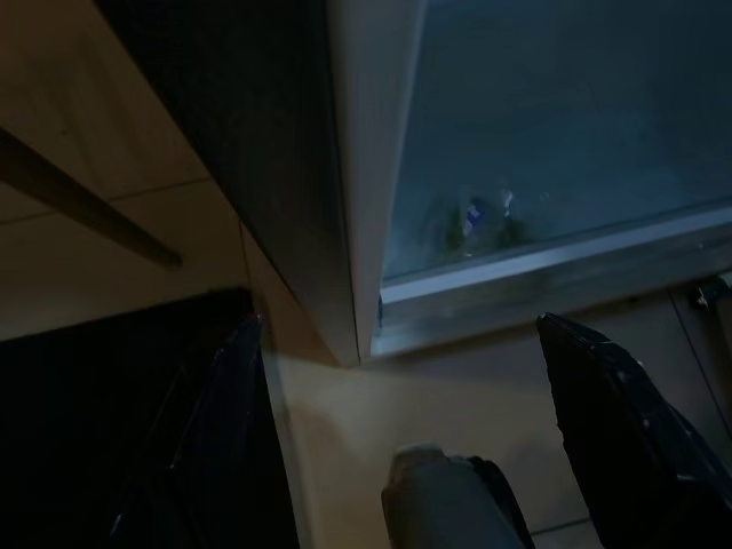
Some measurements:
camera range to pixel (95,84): 77.0 cm
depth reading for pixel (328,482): 57.4 cm
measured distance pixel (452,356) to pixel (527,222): 20.0 cm
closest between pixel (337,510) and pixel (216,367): pixel (216,367)
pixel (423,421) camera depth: 59.2 cm
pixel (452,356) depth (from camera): 61.4 cm
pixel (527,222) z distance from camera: 55.3 cm
